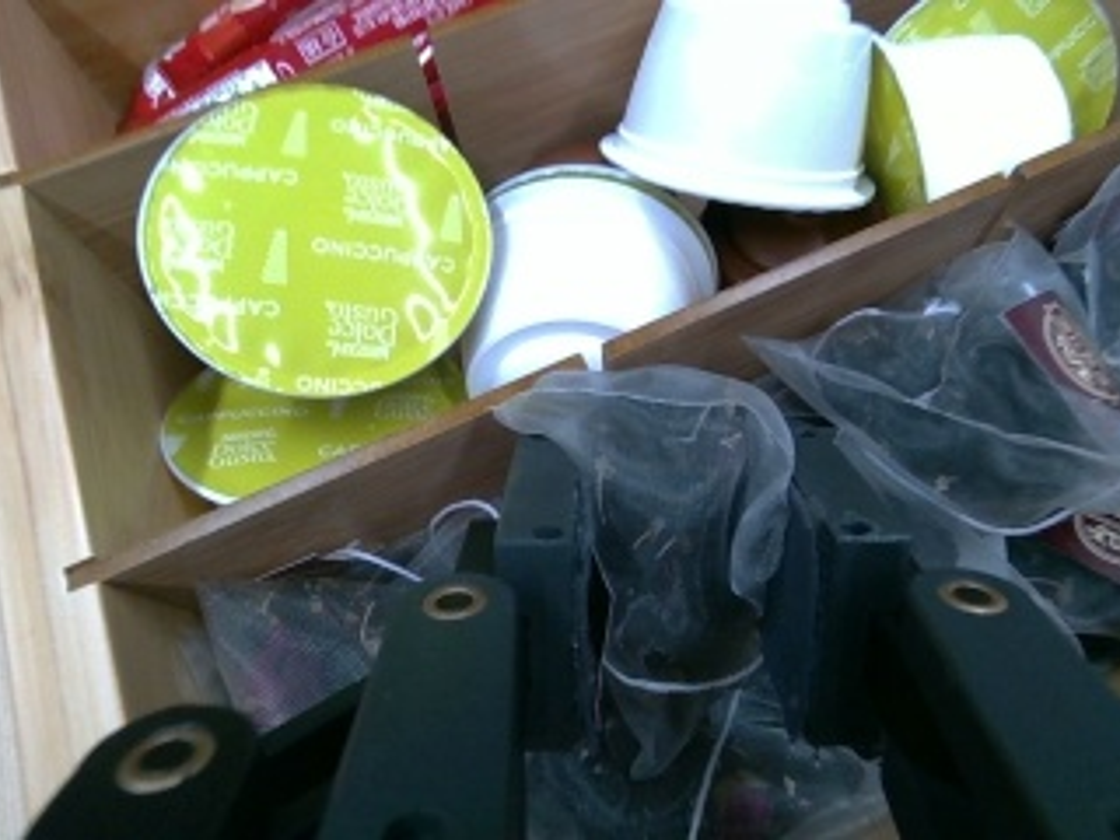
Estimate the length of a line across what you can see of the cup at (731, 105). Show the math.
Real size ≈ 4.2 cm
Edge pixels: (628, 105), (866, 105)
Apparent size = 866 - 628 = 238 px
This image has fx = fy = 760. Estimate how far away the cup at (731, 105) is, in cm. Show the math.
Depth = focal length · real size / apparent size = 760 · 4.2 / 238 = 13.4 cm
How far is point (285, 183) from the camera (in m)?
0.12
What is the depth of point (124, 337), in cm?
12.9
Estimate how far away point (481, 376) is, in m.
0.12
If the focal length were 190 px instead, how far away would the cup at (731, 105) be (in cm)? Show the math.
Depth = focal length · real size / apparent size = 190 · 4.2 / 238 = 3.4 cm
